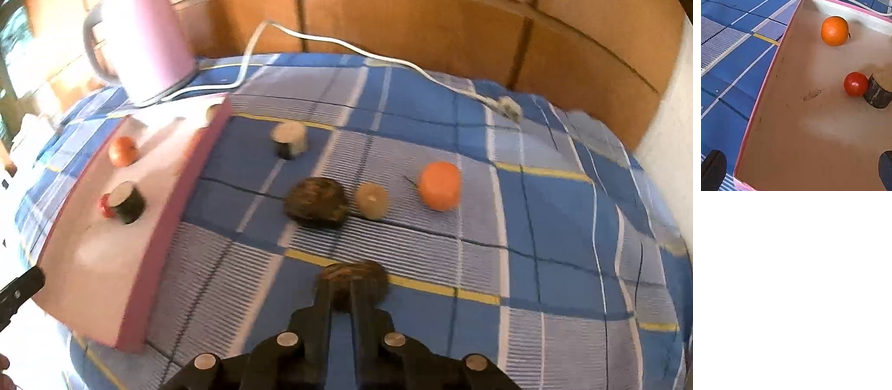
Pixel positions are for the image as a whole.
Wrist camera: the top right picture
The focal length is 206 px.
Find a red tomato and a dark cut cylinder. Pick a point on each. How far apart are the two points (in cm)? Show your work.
Red tomato: at (856, 83), depth: about 19.9 cm
Dark cut cylinder: at (882, 89), depth: about 19.4 cm
Gap in the image plane: about 2.7 cm
Depth gap = 19.9 - 19.4 = 0.5 cm
Distance = sqrt(gap in the image plane^2 + depth gap^2) = sqrt(2.7^2 + 0.5^2) = 2.7 cm
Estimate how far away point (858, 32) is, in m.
0.305
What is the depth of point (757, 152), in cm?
15.5
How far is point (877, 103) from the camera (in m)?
0.207
